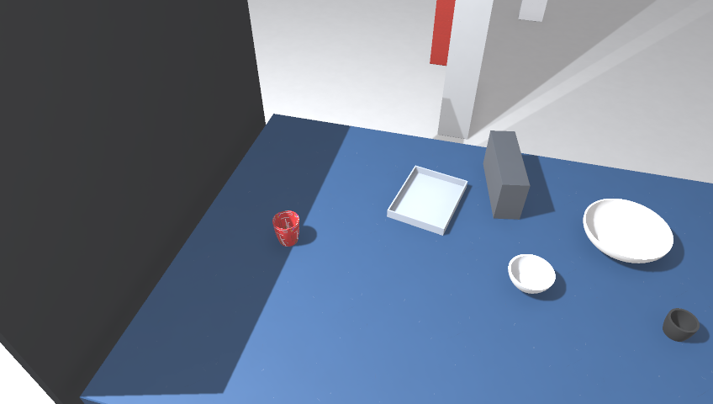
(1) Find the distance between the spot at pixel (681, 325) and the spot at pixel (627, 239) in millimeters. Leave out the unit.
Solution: 212
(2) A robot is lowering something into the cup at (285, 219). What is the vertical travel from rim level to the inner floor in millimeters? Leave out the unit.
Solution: 56
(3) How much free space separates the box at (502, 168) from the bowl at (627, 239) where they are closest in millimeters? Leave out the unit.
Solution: 122
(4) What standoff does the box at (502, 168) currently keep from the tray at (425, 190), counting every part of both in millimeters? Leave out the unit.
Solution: 50
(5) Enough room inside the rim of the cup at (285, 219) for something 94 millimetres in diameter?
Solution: No.
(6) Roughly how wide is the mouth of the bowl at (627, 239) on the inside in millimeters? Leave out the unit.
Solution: 164
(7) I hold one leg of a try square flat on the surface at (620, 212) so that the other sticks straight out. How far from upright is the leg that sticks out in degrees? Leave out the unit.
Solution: 47
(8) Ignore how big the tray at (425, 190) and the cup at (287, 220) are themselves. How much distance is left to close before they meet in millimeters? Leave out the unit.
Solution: 198
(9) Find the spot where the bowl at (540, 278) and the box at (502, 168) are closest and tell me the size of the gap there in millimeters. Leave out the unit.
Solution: 135
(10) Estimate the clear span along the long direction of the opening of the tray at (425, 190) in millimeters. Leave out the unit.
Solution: 165
